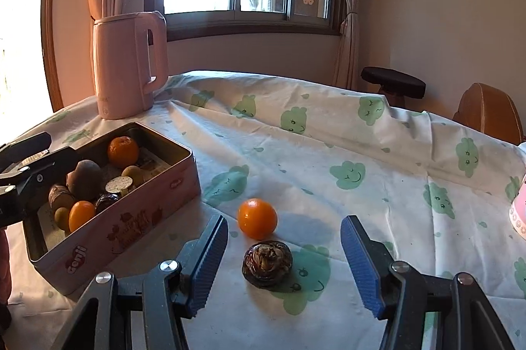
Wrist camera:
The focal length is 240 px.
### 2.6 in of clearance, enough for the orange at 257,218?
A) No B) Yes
B

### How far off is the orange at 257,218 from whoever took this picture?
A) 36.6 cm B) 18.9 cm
B

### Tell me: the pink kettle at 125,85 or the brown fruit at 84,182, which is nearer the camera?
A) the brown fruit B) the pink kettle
A

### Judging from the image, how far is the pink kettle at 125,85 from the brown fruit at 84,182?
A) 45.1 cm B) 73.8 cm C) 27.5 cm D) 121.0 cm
C

